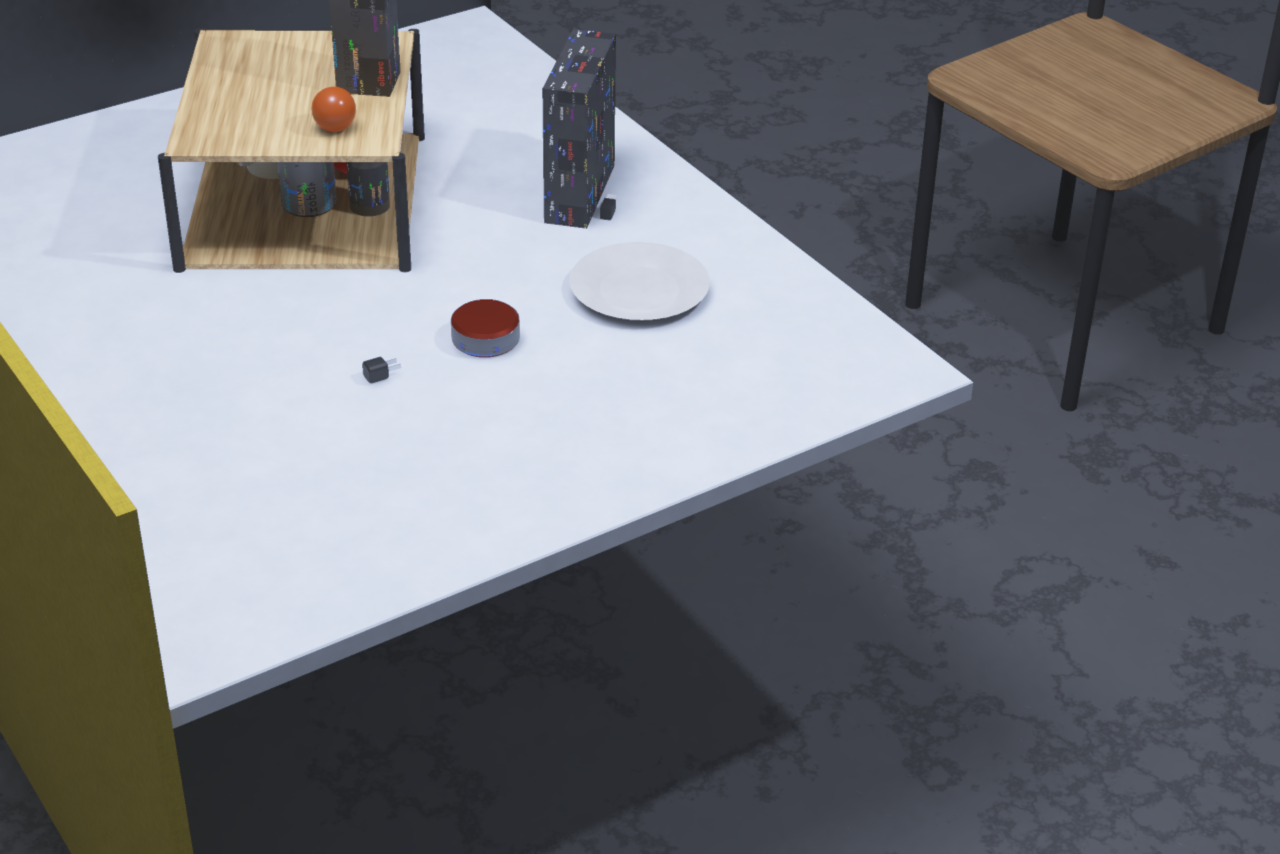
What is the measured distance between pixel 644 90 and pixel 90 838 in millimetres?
2303

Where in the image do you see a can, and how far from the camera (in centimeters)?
(485, 328), 262.1 centimeters

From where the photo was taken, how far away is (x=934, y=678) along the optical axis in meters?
3.10

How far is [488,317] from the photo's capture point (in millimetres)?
2640

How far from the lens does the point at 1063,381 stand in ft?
12.09

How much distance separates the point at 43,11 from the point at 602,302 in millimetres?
922

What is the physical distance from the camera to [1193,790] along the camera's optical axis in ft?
9.63

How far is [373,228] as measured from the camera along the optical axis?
2.85 metres

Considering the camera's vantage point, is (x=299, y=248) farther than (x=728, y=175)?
No

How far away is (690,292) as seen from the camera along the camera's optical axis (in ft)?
8.97

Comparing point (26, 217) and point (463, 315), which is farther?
point (26, 217)

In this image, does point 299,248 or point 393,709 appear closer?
point 299,248

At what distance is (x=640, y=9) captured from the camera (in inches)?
188.18

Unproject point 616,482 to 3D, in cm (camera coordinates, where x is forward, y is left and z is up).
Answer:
(244.3, 2.7, -6.3)

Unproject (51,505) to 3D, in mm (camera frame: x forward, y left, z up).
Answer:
(2196, 602, -80)

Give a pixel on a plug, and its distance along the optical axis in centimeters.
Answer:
(608,207), 288.0 centimeters

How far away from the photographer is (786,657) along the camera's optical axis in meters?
3.13

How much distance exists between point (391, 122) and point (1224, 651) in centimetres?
143.9

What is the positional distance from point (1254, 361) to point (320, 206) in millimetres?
1747
